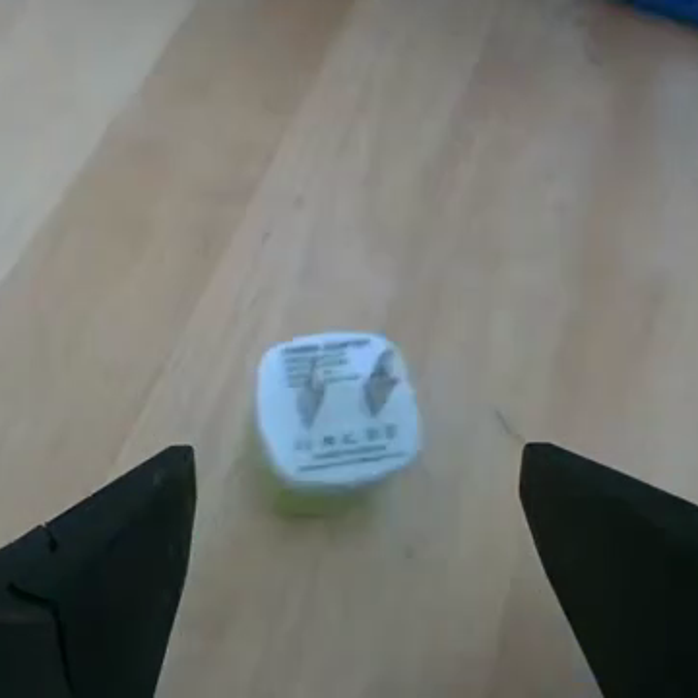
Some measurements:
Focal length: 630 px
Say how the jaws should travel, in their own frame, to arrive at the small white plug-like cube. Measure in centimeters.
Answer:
0.2 cm to the left, 0.2 cm up, 1.4 cm forward
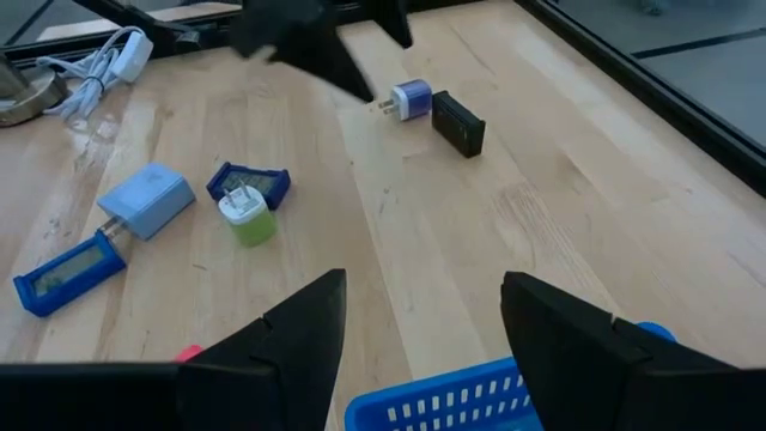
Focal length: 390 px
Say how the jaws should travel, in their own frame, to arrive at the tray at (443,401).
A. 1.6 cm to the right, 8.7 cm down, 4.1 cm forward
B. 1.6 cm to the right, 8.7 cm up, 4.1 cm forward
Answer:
A.
